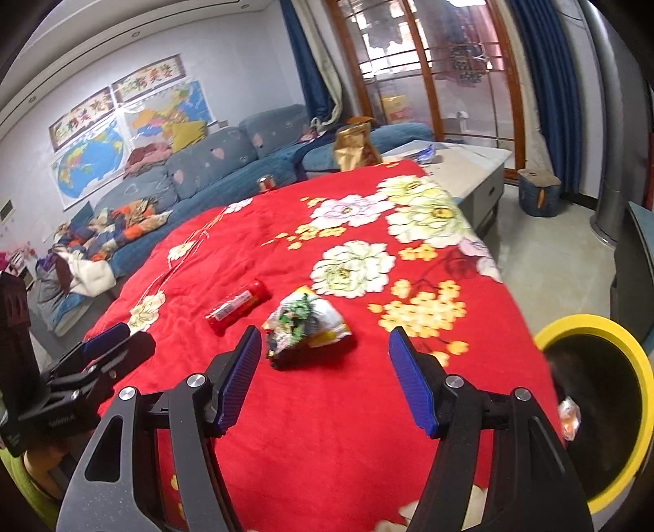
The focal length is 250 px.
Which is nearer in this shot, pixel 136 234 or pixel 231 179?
pixel 136 234

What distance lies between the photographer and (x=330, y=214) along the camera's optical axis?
1.603ft

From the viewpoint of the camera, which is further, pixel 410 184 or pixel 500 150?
pixel 500 150

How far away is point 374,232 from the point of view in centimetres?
37.6

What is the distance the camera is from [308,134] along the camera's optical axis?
2.672m

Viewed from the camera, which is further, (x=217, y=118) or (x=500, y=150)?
(x=217, y=118)

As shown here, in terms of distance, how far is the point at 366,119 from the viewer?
7.240ft

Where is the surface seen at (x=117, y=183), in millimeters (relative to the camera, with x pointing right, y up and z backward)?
(-2248, 918, -1894)

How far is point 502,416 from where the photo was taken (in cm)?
5.7

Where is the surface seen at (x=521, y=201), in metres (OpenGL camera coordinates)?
(1.311, 0.450, -1.251)

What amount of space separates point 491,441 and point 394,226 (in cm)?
31.6

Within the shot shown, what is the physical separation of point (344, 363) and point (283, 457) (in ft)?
0.341

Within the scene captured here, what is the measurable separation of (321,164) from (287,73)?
207.0cm

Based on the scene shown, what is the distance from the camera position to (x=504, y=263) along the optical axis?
1.003m

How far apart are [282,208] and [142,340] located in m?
0.497

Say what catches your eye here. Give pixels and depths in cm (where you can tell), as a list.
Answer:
- wrapper [569, 418]
- red tube [239, 305]: 31.7 cm
- yellow-rimmed black bin [605, 405]
- low white table [470, 164]: 95.8 cm
- snack packet [305, 323]: 22.6 cm

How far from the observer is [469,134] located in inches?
70.29

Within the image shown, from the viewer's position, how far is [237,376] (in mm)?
84
